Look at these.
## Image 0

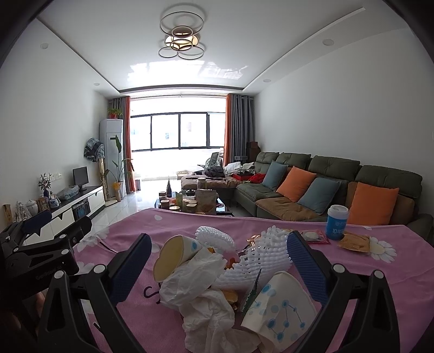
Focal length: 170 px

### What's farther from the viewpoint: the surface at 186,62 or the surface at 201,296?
surface at 186,62

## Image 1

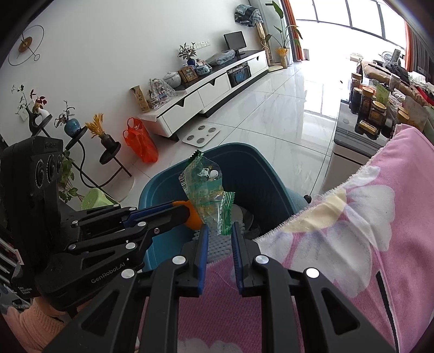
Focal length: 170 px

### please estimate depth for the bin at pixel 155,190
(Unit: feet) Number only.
0.8

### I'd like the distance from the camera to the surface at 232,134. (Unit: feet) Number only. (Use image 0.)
12.2

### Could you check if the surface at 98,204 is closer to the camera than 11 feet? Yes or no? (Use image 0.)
yes

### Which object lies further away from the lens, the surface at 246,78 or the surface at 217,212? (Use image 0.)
surface at 246,78

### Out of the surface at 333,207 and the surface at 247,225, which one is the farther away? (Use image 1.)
surface at 247,225

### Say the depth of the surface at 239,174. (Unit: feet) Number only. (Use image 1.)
0.9

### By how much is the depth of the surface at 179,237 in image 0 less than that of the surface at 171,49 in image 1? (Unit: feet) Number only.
3.5

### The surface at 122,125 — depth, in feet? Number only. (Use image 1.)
4.3

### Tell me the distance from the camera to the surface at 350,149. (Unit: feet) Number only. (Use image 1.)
1.6

